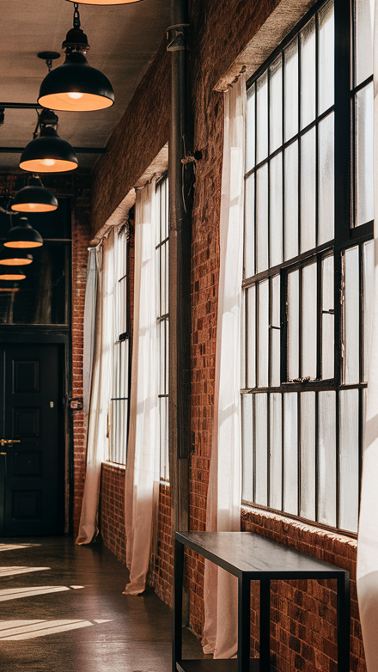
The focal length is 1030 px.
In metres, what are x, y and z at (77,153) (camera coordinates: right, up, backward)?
(-1.20, 1.97, -11.30)

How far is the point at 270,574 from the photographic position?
3682 millimetres

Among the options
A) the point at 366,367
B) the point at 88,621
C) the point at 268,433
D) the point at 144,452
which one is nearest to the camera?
the point at 366,367

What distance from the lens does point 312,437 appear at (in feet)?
15.0

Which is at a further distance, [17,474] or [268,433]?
[17,474]

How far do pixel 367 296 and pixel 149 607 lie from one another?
407 cm

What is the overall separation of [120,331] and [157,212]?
2.05m

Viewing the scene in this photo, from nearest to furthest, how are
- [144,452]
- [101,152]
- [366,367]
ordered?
[366,367] < [144,452] < [101,152]

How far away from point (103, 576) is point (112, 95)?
4795 millimetres

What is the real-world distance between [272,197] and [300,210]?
1.64 ft

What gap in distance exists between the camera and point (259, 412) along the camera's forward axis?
5.47 m

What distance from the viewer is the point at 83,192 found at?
12.3 meters

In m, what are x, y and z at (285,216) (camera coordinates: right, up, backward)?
(0.48, 0.59, -5.12)

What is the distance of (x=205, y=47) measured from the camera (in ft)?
20.6

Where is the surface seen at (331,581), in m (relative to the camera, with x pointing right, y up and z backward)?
(0.58, -1.00, -4.15)

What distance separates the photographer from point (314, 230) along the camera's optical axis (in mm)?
4646

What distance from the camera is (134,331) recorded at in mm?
8458

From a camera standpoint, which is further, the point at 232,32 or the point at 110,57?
the point at 110,57

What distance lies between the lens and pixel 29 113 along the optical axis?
10.00m

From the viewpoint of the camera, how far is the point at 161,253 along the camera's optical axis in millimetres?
8551

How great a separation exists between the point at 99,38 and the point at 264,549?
4.70 m

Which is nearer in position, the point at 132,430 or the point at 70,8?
the point at 70,8

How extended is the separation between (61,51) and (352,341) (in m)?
4.81
